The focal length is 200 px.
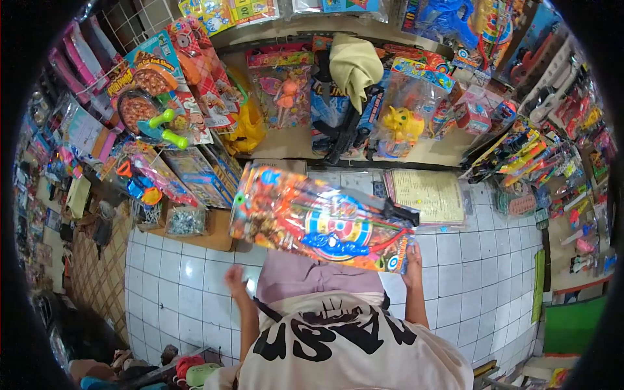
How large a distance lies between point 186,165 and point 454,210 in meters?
1.414

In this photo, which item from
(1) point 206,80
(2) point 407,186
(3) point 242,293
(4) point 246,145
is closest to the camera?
(1) point 206,80

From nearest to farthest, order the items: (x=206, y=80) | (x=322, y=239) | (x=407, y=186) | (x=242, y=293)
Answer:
(x=206, y=80), (x=242, y=293), (x=322, y=239), (x=407, y=186)

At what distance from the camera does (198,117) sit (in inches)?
12.34

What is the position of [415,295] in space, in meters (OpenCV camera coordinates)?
(0.255, 0.244, 0.433)

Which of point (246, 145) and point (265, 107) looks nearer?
point (265, 107)

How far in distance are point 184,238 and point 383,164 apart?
3.910ft

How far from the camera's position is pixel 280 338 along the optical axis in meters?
0.224

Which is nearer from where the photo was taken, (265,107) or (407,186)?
(265,107)

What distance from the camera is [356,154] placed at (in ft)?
3.140

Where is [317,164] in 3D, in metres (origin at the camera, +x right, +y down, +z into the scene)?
(-0.001, -0.221, 1.181)

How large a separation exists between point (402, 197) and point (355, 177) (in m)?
0.309

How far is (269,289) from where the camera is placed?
471 mm

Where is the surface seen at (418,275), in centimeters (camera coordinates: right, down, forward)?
(26.9, 19.6, 45.6)

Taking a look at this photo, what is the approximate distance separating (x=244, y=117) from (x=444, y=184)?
48.12 inches

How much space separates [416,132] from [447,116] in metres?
0.260

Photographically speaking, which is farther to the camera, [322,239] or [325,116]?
[325,116]

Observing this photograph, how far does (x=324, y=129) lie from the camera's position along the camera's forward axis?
0.758 meters

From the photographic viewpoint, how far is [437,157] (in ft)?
3.237

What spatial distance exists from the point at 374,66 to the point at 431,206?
95.3 centimetres

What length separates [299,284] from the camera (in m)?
0.475

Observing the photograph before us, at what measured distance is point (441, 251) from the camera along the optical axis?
101.6 cm

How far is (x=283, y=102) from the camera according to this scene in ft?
2.010
